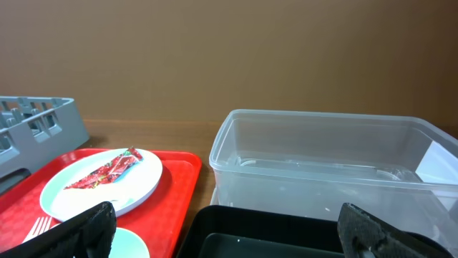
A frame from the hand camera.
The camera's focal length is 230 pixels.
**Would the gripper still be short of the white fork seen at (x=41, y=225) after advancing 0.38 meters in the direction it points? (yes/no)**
No

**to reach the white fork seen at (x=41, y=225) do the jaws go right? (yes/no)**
No

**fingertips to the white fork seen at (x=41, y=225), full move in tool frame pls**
0.261 meters to the left, 0.186 meters down, 0.163 meters forward

